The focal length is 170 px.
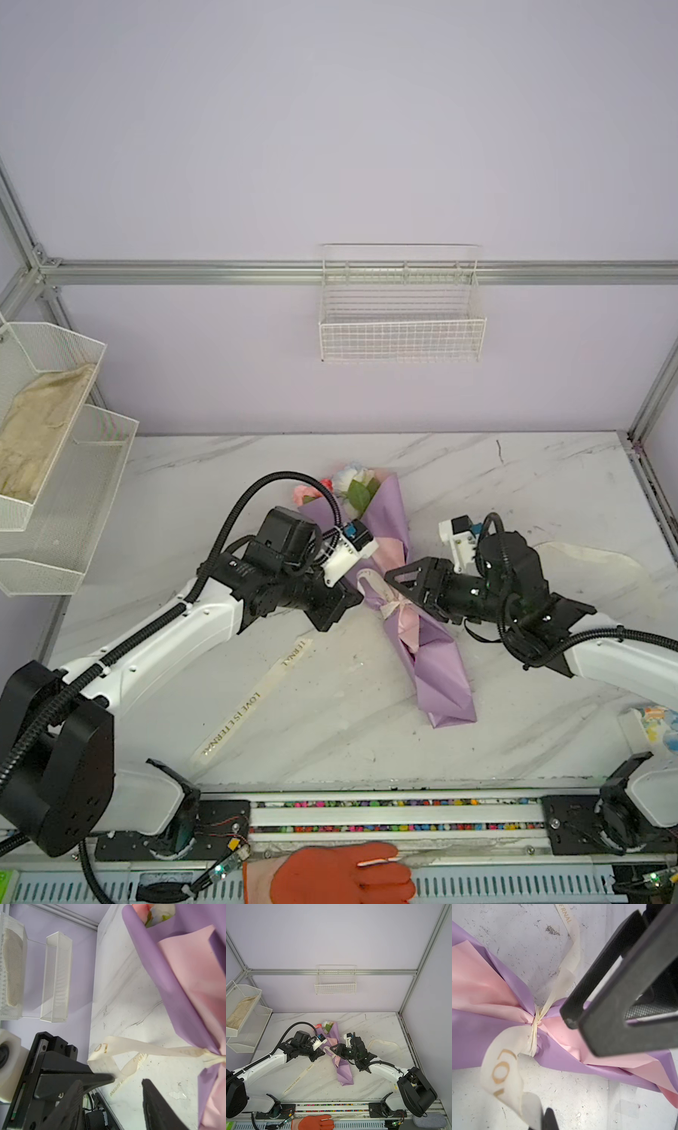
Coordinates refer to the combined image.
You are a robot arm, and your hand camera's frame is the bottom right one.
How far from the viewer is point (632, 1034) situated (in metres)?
0.062

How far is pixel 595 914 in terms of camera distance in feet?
1.176

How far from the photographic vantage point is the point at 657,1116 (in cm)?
26.7

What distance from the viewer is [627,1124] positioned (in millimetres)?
246

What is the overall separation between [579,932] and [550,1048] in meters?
0.239

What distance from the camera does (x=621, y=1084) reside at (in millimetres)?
263

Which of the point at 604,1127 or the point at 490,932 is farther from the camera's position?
the point at 490,932

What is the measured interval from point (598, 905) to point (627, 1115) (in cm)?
37.0

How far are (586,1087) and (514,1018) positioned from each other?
0.142 m

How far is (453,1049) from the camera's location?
0.500 feet

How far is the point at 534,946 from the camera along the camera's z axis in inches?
11.30

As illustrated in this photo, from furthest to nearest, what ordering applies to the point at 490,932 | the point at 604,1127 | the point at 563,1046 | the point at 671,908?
1. the point at 490,932
2. the point at 604,1127
3. the point at 563,1046
4. the point at 671,908

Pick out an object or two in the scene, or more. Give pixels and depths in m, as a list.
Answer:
- cream ribbon (535, 1029): 0.186 m

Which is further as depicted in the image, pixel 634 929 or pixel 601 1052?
pixel 634 929

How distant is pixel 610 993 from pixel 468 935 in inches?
5.94

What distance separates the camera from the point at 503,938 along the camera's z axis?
27.2 centimetres

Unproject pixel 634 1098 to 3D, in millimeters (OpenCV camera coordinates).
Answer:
(103, 115, 263)

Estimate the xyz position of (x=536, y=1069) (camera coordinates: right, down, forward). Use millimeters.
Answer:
(-40, 68, 226)
